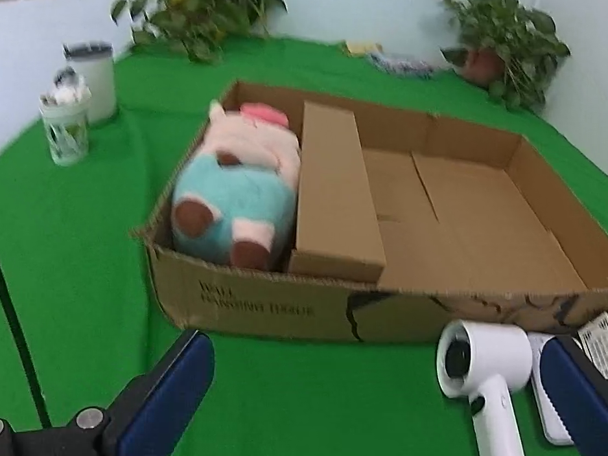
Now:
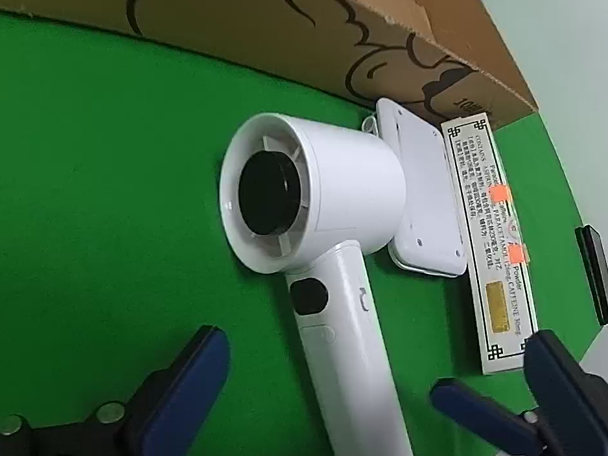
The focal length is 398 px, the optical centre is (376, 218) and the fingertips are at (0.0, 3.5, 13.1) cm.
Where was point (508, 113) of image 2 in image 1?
out of view
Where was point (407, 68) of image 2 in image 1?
[535, 312]
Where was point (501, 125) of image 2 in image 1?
out of view
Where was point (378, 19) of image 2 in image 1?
[501, 299]
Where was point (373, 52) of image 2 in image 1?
[508, 313]
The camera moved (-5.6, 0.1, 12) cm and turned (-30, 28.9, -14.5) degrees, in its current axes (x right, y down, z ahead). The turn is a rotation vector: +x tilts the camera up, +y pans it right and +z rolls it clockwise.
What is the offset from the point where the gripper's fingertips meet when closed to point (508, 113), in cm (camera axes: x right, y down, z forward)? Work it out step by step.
Same point in image 1: out of view, so can't triangulate
Estimated depth ≈ 31.0 cm
Right of the camera ≈ 11.0 cm
Down from the camera ≈ -8.7 cm
Offset = (right, down, depth) − fingertips = (11.0, -8.7, 31.0) − (0.0, 3.5, 13.1) = (11.0, -12.2, 17.9) cm
Between the fingers? no
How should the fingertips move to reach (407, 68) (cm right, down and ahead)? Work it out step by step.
Same point in image 1: (535, 312)
Lens distortion: too large to triangulate
Estimated depth ≈ 22.1 cm
Right of the camera ≈ 1.8 cm
Down from the camera ≈ -8.7 cm
Offset = (right, down, depth) − fingertips = (1.8, -8.7, 22.1) − (0.0, 3.5, 13.1) = (1.8, -12.2, 9.0) cm
Between the fingers? no
